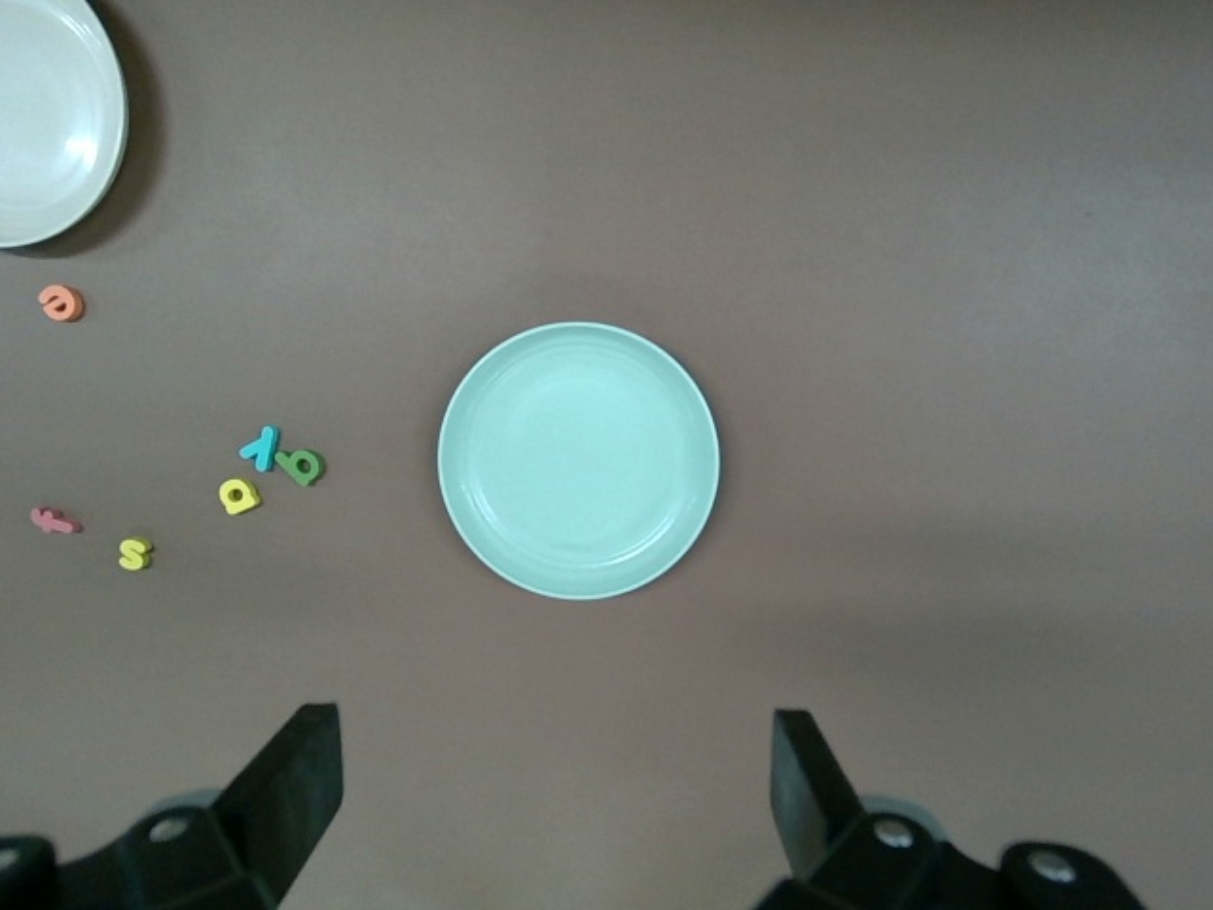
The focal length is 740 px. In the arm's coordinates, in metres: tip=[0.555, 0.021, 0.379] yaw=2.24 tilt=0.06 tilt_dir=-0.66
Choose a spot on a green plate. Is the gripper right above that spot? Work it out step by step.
Green plate: pixel (579, 450)
Where the gripper would land: (619, 472)
Offset right in the picture: about -0.030 m
Offset up in the picture: about 0.017 m
Picture right, in the arm's axes = (cos(yaw), sin(yaw)) = (cos(2.24), sin(2.24)) = (-0.620, 0.784)
Picture up, in the arm's axes = (-sin(yaw), cos(yaw)) = (-0.784, -0.620)
Move = offset right * picture right + offset up * picture up = -0.030 * (-0.620, 0.784) + 0.017 * (-0.784, -0.620) = (0.005, -0.034) m
Target = tip + move = (0.555, 0.021) + (0.005, -0.034) = (0.560, -0.013) m
Length of the move = sqrt(0.005^2 + (-0.034)^2) = 0.034 m
Lined up (within 0.02 m)? 0.034 >= 0.02, so no
